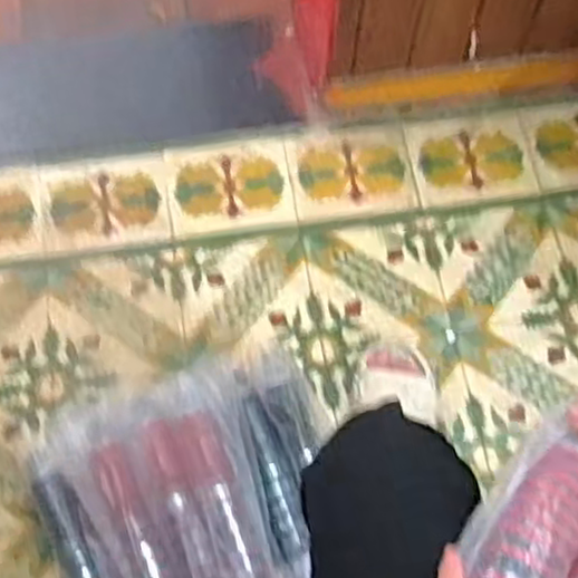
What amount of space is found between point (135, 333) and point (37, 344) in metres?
0.146

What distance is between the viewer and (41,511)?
1.058 meters

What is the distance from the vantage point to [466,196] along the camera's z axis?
1351 millimetres

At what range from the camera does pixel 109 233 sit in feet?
4.250

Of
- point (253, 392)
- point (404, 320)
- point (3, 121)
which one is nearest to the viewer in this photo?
point (253, 392)

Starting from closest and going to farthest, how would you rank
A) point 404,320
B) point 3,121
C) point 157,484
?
point 157,484, point 404,320, point 3,121

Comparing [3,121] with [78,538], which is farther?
[3,121]

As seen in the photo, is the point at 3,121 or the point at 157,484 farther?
the point at 3,121

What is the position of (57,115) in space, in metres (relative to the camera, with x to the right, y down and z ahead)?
(-0.394, -0.294, 1.417)

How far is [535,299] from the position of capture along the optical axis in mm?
1261

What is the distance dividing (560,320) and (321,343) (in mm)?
358

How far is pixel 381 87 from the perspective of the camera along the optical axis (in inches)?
54.77

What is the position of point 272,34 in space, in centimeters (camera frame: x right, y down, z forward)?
(-2.9, -44.1, 147.1)

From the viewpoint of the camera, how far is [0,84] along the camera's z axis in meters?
1.411

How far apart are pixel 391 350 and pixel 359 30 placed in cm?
46.6

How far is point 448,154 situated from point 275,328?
1.390 ft

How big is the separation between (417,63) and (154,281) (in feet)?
1.734

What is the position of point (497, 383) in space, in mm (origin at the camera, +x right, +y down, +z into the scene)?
(302, 137, 1198)

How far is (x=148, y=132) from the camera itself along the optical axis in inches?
55.90

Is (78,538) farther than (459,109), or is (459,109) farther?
(459,109)

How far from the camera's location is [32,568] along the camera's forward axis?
105.5 centimetres

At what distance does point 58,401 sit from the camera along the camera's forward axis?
1.172 metres

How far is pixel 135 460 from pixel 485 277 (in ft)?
1.981
